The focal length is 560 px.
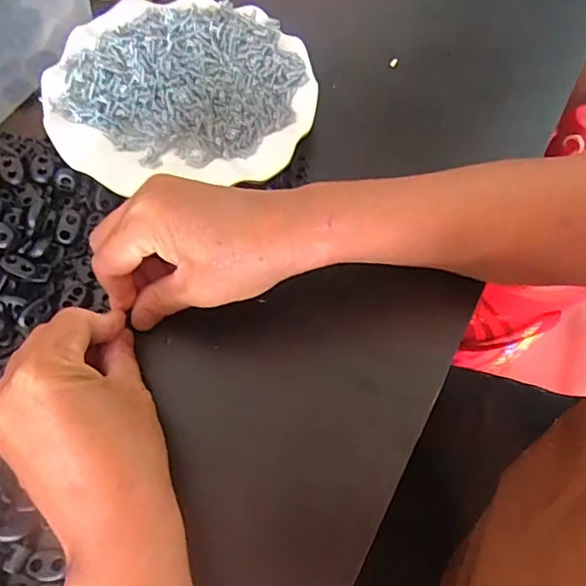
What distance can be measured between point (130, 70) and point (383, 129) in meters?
0.20

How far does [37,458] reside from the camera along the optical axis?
0.793 feet

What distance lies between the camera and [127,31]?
1.371ft

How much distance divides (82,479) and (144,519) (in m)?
0.03

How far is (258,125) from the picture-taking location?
388 mm

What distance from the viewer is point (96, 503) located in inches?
9.17

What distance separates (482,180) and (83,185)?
247 millimetres

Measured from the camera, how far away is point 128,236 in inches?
11.27

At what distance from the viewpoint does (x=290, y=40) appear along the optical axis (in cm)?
41.7

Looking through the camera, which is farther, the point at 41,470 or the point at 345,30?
the point at 345,30

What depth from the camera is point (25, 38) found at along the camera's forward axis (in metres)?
0.44

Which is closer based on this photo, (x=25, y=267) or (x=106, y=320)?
(x=106, y=320)

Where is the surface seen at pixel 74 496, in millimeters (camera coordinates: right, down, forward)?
(-93, 86, 237)

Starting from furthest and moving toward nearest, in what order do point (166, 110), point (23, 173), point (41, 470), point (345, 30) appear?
point (345, 30), point (166, 110), point (23, 173), point (41, 470)

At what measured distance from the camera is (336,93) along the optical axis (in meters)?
0.43

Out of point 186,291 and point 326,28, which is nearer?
point 186,291

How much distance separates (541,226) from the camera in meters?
0.31

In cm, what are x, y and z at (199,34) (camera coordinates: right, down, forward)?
(-6.8, -18.7, 41.1)

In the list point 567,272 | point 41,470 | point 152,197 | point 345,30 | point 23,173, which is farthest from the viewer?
point 345,30

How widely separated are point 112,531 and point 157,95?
0.971 ft

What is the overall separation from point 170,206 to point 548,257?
0.21 m

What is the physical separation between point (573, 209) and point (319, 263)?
14.2cm

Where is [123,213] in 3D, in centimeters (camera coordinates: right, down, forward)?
(-8.8, -4.2, 29.5)
